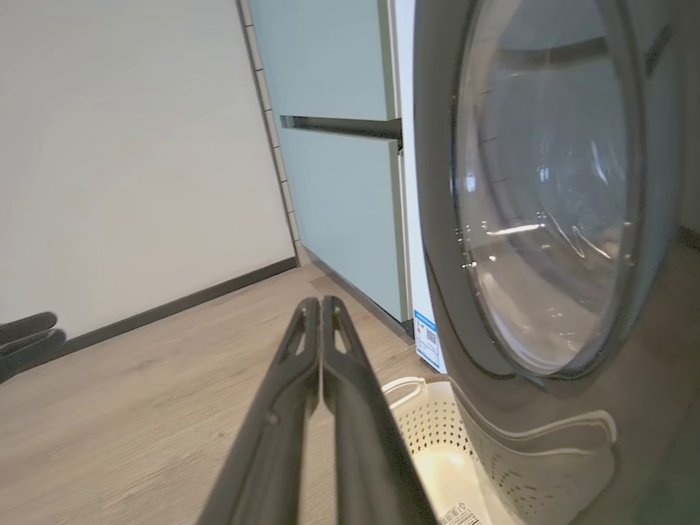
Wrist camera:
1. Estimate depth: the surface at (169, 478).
608 mm
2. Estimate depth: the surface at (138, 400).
783 mm
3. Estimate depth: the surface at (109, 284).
1014 mm
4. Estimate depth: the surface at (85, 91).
803 mm
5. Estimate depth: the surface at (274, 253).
1222 mm
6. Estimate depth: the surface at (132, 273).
1033 mm
